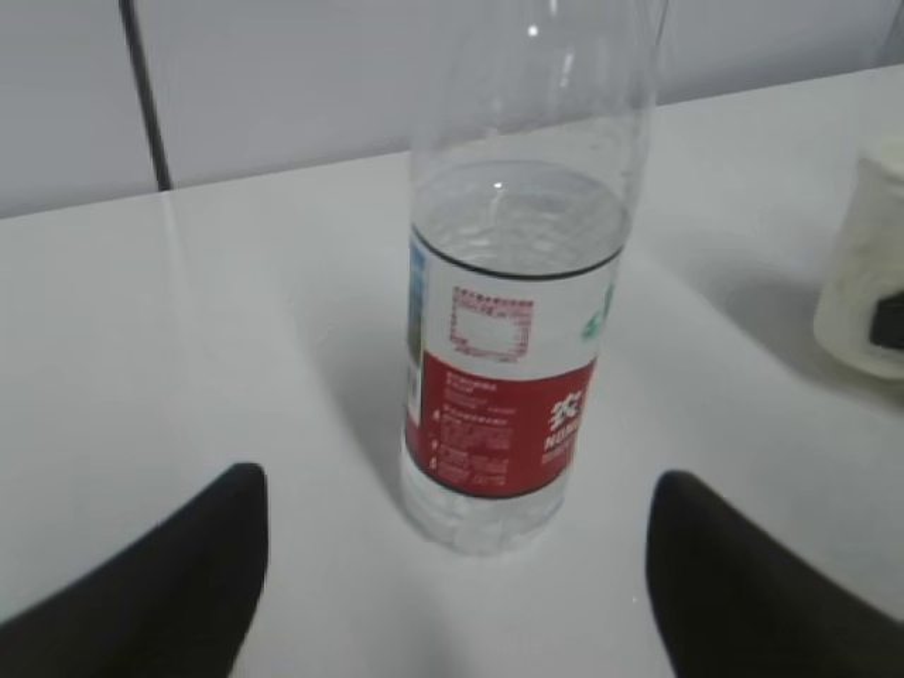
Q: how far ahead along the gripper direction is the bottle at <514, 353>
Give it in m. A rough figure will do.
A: 0.07 m.
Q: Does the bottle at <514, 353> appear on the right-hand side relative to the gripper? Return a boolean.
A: True
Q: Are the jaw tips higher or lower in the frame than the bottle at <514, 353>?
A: Lower.
